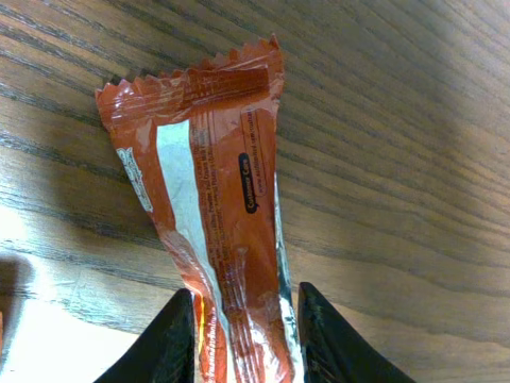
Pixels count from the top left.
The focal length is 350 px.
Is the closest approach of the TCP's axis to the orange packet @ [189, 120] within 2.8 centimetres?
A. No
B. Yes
A
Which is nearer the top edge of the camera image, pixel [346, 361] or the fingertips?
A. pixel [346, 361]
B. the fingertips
B
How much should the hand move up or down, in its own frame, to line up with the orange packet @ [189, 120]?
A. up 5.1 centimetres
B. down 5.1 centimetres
A
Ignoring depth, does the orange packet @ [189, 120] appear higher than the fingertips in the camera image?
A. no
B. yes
B
